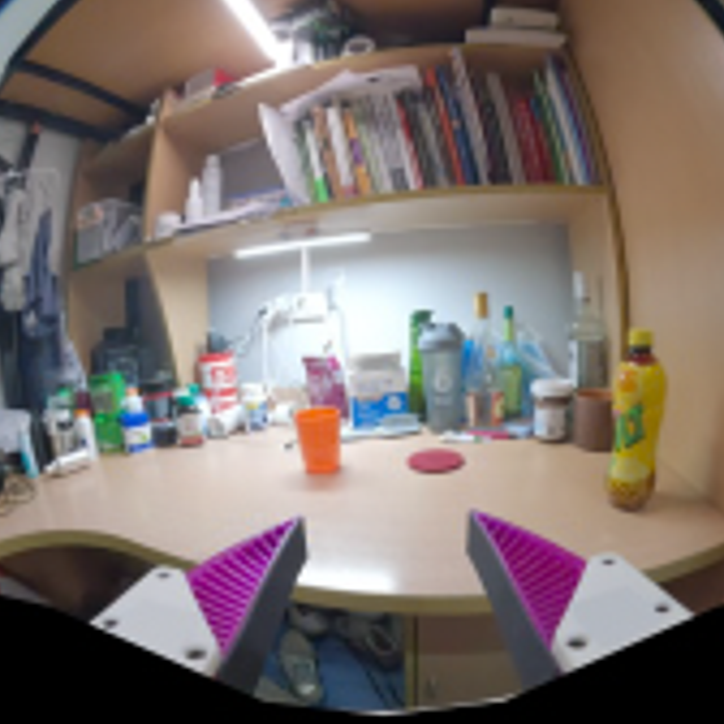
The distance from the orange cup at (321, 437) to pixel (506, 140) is 62.9 cm.
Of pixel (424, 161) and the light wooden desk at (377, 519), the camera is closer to the light wooden desk at (377, 519).
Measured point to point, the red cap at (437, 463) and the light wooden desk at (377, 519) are 19.1 cm apart.
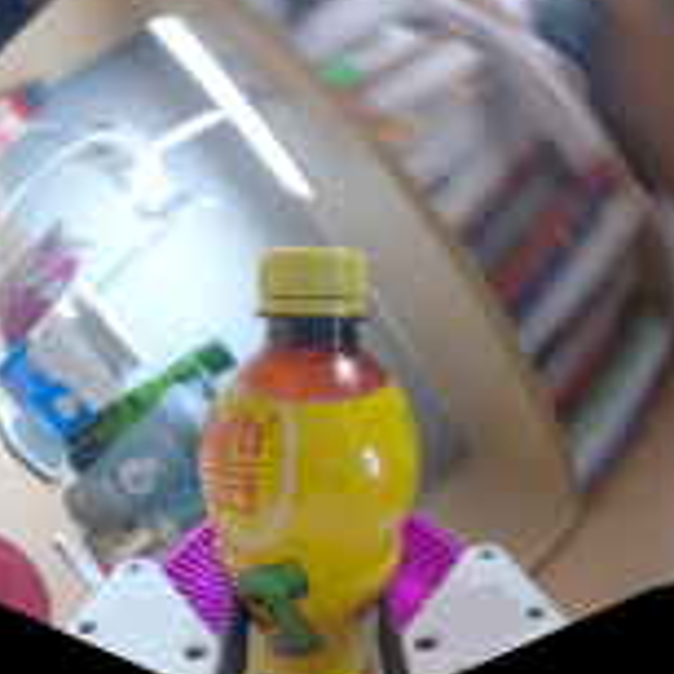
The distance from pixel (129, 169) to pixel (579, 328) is 73.8 cm.
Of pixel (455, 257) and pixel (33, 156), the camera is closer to pixel (455, 257).
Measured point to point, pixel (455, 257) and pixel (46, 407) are 46.4 cm apart.
